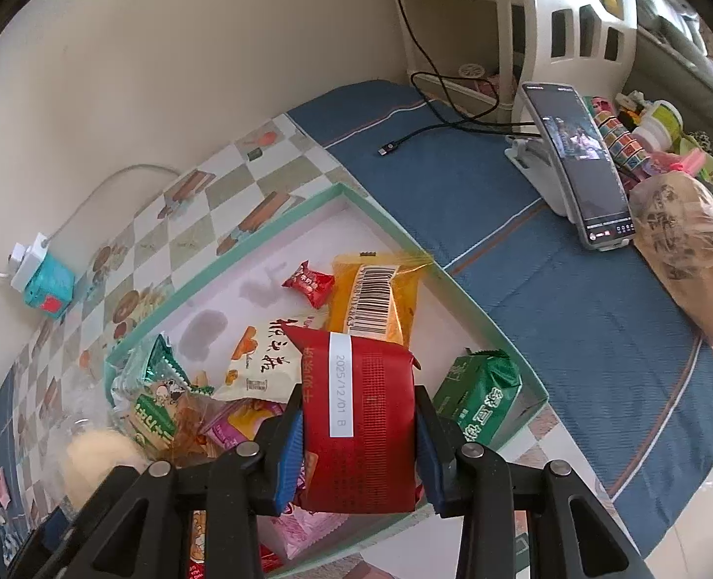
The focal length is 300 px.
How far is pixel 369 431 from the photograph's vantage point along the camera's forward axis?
96mm

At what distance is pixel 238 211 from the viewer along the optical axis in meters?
0.314

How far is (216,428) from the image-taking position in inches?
6.19

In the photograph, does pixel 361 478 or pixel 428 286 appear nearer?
pixel 361 478

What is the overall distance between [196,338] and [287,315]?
0.090 metres

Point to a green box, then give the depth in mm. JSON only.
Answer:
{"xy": [478, 398], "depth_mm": 129}

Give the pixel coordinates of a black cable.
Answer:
(420, 128)

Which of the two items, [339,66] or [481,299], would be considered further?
[339,66]

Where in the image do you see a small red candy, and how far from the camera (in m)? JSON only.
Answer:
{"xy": [308, 283], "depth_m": 0.223}

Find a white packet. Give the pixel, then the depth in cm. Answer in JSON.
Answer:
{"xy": [263, 354], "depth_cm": 17.8}

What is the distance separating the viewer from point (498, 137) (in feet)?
0.980

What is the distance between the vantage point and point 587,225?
7.58 inches

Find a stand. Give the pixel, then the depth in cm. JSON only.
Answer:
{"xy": [537, 173], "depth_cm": 25.3}

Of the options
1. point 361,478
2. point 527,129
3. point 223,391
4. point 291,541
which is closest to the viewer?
point 361,478

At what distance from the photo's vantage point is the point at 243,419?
0.158 m

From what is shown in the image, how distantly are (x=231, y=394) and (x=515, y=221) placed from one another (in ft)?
0.838

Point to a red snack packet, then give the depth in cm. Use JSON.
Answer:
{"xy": [359, 423], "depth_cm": 9.7}

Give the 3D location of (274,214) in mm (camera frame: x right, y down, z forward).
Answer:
(-83, -77, 294)

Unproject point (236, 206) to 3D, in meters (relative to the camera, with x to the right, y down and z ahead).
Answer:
(-0.137, -0.097, 0.319)

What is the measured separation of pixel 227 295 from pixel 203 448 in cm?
13.8

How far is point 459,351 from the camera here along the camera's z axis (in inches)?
7.41

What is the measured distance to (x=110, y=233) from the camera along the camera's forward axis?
1.273 feet

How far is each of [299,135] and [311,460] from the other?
392mm
